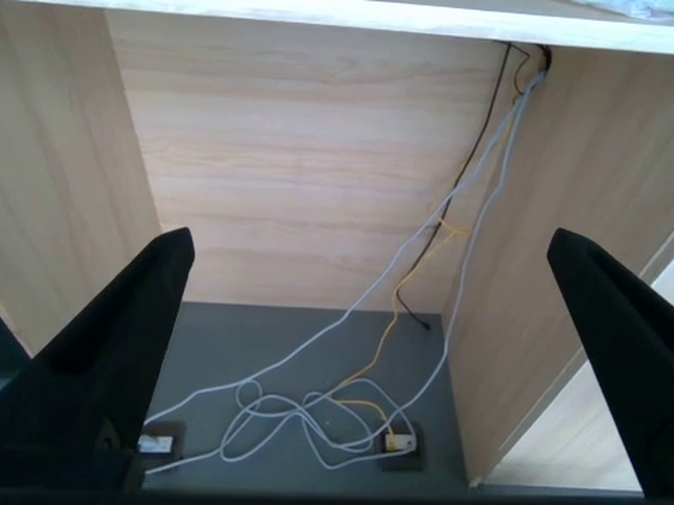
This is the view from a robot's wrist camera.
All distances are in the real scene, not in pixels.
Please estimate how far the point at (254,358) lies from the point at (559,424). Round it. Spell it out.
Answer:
seventy-two centimetres
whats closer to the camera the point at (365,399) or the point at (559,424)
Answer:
the point at (559,424)
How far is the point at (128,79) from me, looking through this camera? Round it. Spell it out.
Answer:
eighty-five centimetres
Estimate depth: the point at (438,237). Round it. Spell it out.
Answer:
one hundred ten centimetres
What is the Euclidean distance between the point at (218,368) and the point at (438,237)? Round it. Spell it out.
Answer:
sixty-three centimetres
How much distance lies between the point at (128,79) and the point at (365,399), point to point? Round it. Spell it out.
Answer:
eighty-five centimetres
